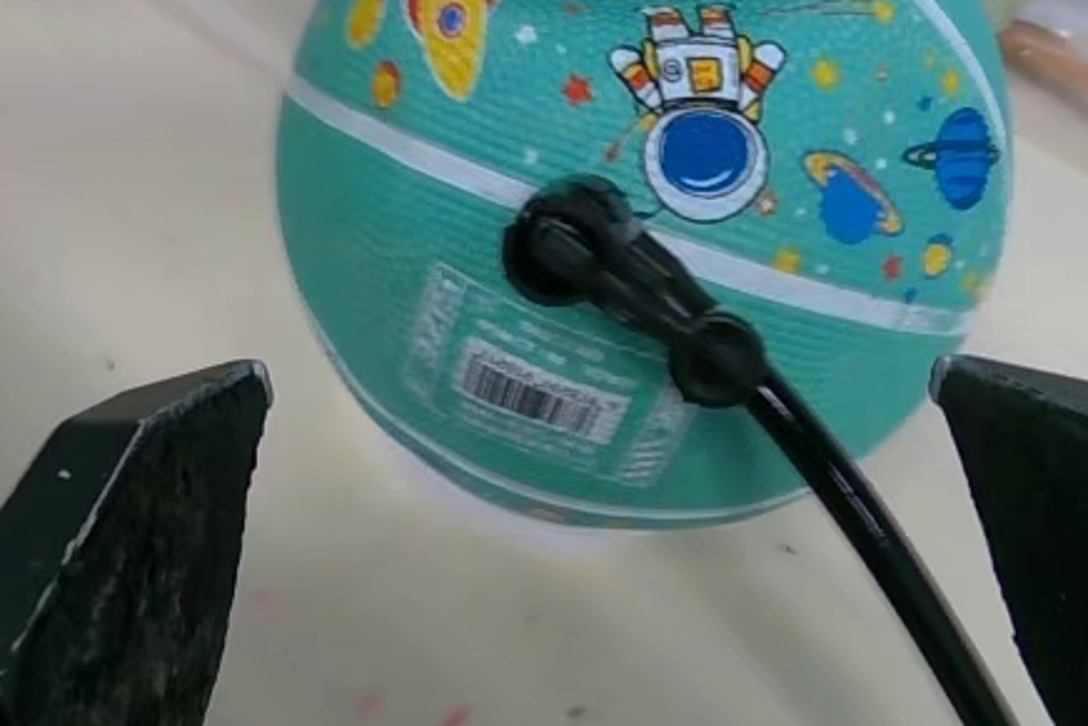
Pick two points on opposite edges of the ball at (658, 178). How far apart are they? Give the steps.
Actual size ≈ 14.9 cm
Edges: (300, 289), (1001, 73)
Size in the image = √((1001 − 300)² + (289 − 73)²) = 734 px
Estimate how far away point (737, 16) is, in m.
0.170
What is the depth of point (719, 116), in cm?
16.9
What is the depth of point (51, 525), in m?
0.064
